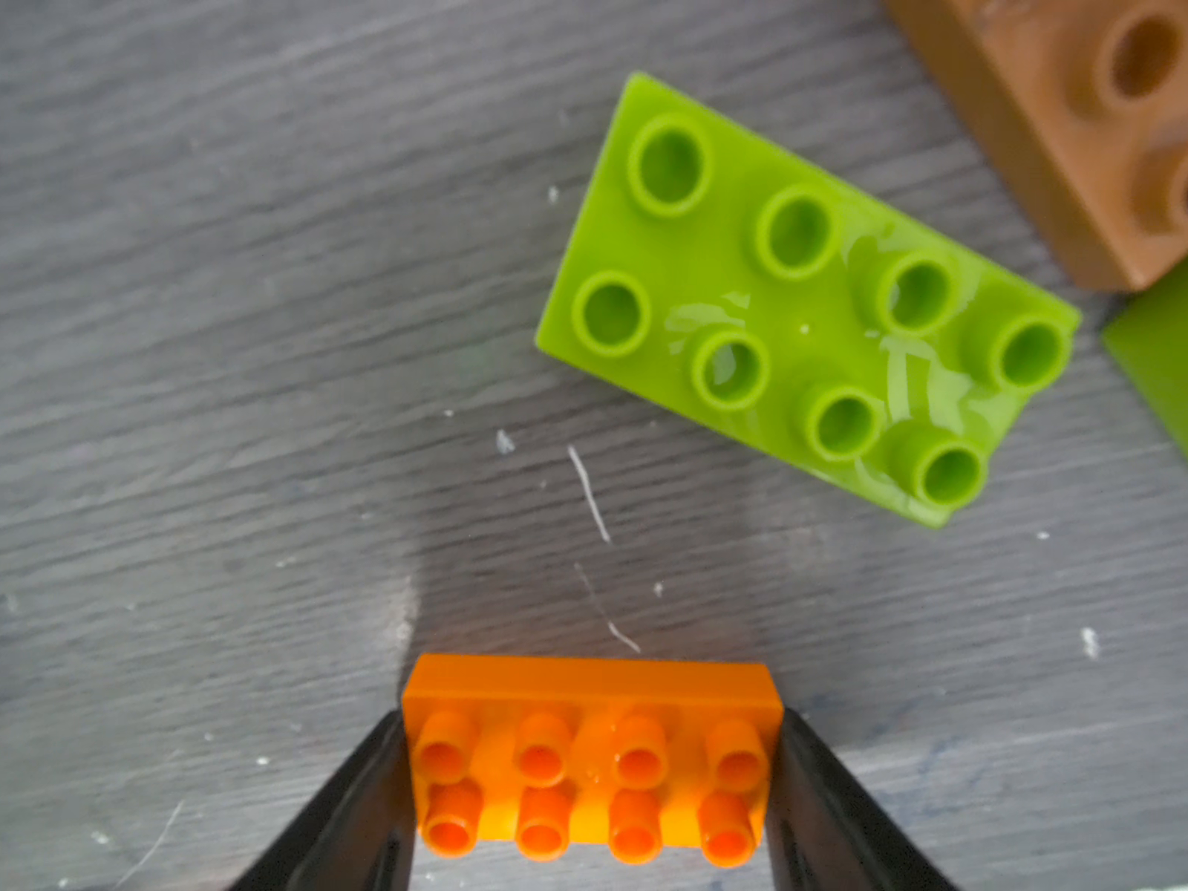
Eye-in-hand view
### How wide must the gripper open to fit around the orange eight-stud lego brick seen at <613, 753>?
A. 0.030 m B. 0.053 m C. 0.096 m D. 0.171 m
A.

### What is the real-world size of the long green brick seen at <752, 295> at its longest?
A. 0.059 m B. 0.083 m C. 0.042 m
A.

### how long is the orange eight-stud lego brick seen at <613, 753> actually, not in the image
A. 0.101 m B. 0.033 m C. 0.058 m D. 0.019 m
C.

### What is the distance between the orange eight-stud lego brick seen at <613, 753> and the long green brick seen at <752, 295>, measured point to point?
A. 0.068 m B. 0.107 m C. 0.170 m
A.

